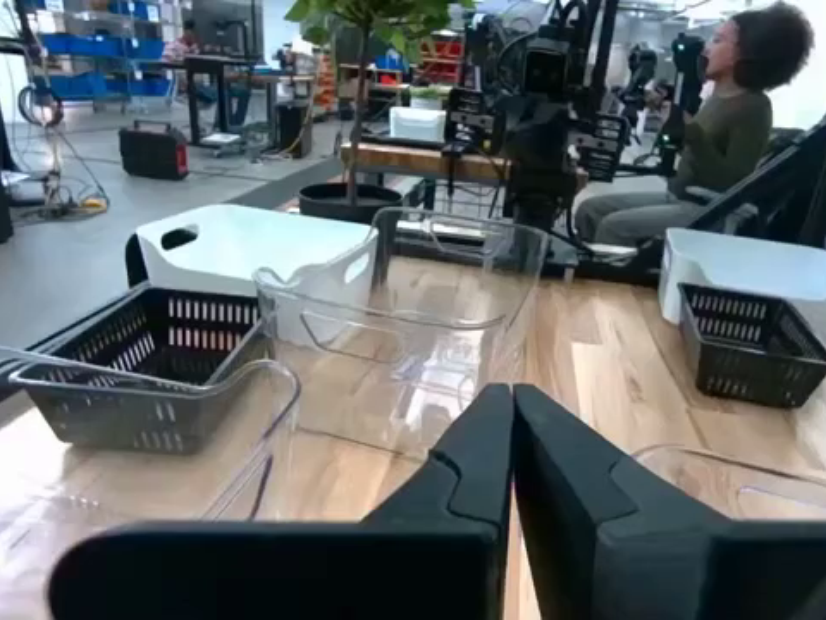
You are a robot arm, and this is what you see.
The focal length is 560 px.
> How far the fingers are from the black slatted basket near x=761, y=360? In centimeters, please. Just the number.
43.2
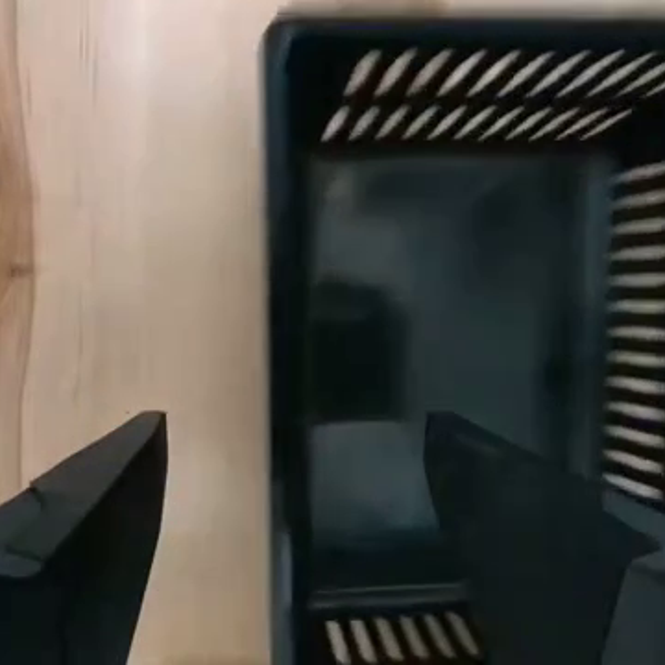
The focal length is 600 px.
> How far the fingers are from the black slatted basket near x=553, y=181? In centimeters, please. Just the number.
12.0
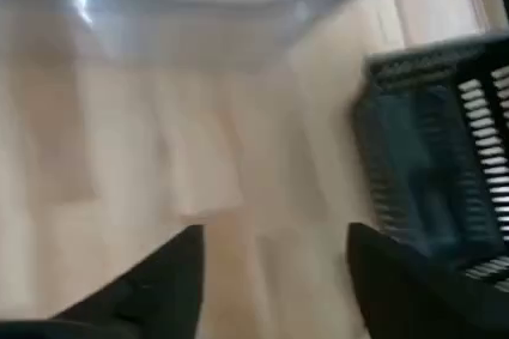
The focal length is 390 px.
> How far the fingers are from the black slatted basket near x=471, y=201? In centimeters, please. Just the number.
22.1
